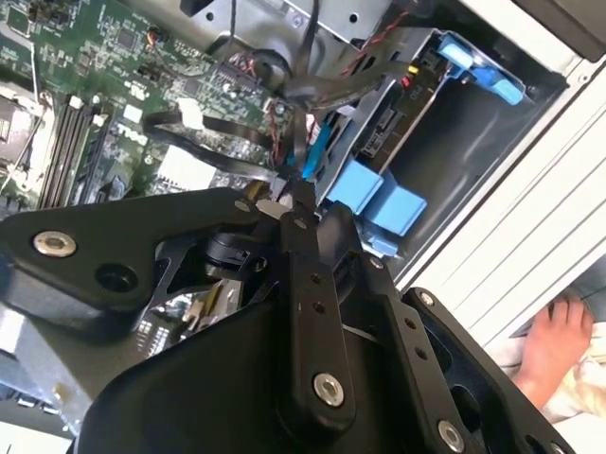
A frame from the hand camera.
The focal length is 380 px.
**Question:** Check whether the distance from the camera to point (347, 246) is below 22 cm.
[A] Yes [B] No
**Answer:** A

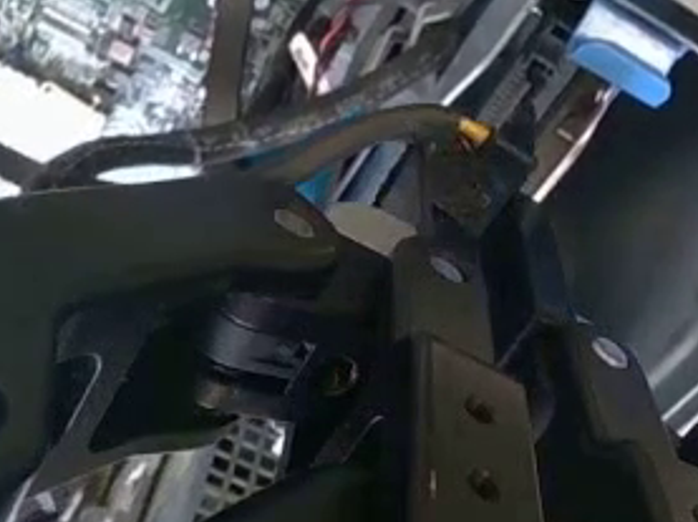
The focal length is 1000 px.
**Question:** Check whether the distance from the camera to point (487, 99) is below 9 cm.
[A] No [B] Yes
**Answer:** A

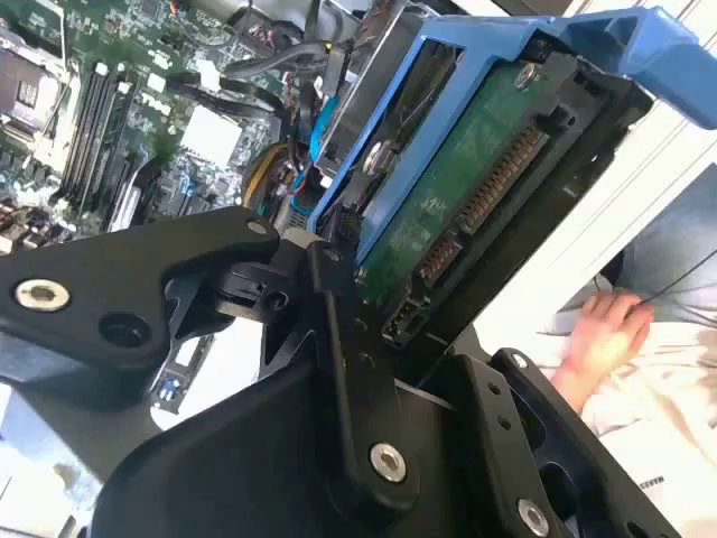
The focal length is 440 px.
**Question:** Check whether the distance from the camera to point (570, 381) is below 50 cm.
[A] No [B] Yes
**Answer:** A

